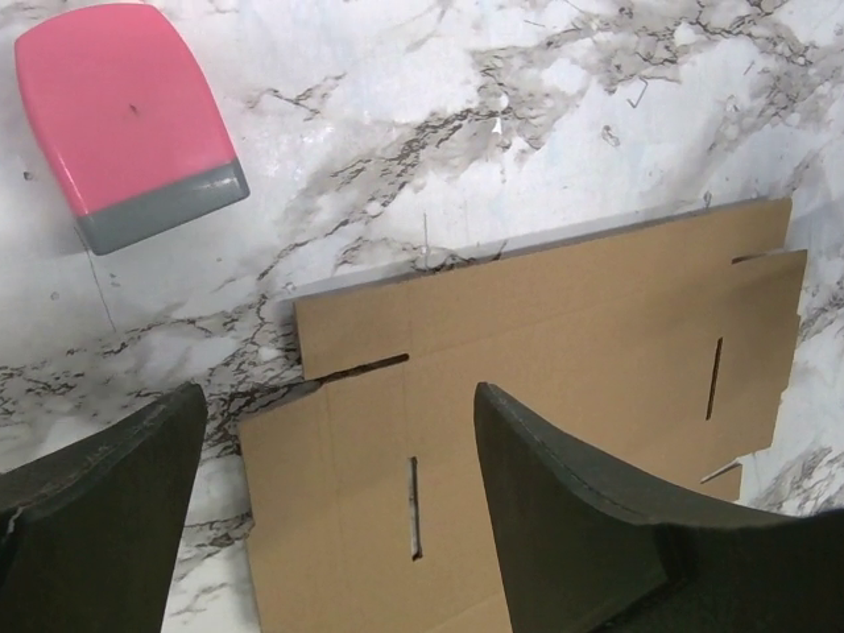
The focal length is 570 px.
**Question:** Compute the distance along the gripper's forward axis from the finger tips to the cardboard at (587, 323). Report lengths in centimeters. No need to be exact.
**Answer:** 8 centimeters

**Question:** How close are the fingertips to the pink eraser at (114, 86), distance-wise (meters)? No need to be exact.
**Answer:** 0.09 meters

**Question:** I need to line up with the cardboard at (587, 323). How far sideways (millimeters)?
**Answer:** right: 105 millimeters

